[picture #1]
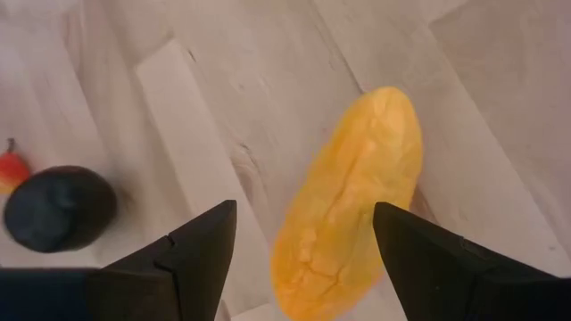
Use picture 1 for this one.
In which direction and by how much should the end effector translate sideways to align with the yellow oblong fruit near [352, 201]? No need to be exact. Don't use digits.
right two centimetres
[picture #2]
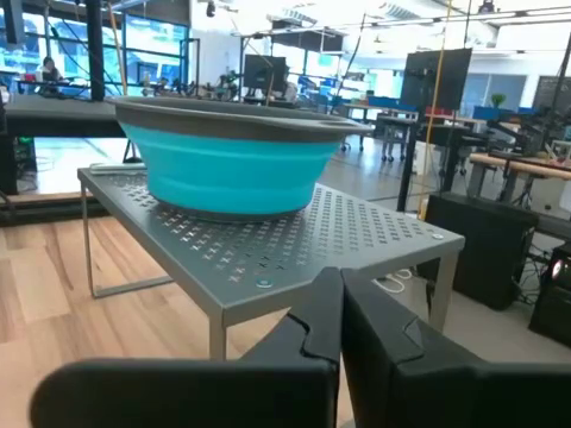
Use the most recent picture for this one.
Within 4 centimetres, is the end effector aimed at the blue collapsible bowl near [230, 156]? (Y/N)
N
